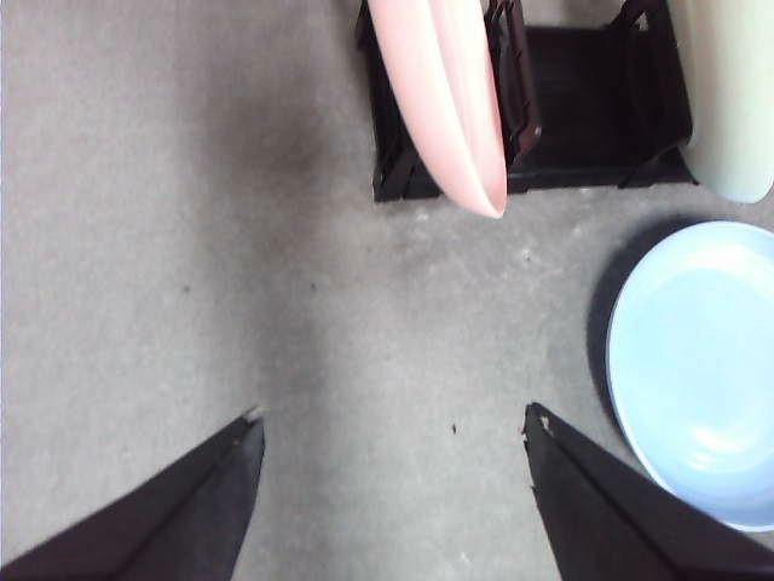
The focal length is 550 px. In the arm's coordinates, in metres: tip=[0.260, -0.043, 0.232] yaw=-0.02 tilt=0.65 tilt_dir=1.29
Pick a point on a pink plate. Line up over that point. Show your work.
Pink plate: pixel (449, 98)
Going straight down, the gripper lands at: (329, 436)
Error right in the image: about 0.031 m
Error up in the image: about 0.124 m
Image right, in the arm's axes = (cos(yaw), sin(yaw)) = (cos(-0.02), sin(-0.02)) = (1.000, -0.020)
Image up, in the arm's axes = (-sin(yaw), cos(yaw)) = (0.020, 1.000)
Move = error right * image right + error up * image up = 0.031 * (1.000, -0.020) + 0.124 * (0.020, 1.000) = (0.033, 0.123) m
New position = tip + move = (0.260, -0.043) + (0.033, 0.123) = (0.293, 0.080) m
Length of the move = sqrt(0.033^2 + 0.123^2) = 0.127 m
Already lined up (within 0.02 m)? 0.127 >= 0.02, so no
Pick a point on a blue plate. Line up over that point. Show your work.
Blue plate: pixel (703, 377)
Going straight down, the gripper lands at: (329, 436)
Error right in the image: about 0.256 m
Error up in the image: about 0.039 m
Image right, in the arm's axes = (cos(yaw), sin(yaw)) = (cos(-0.02), sin(-0.02)) = (1.000, -0.020)
Image up, in the arm's axes = (-sin(yaw), cos(yaw)) = (0.020, 1.000)
Move = error right * image right + error up * image up = 0.256 * (1.000, -0.020) + 0.039 * (0.020, 1.000) = (0.257, 0.034) m
New position = tip + move = (0.260, -0.043) + (0.257, 0.034) = (0.517, -0.009) m
Length of the move = sqrt(0.257^2 + 0.034^2) = 0.259 m
Already lined up (within 0.02 m)? 0.259 >= 0.02, so no
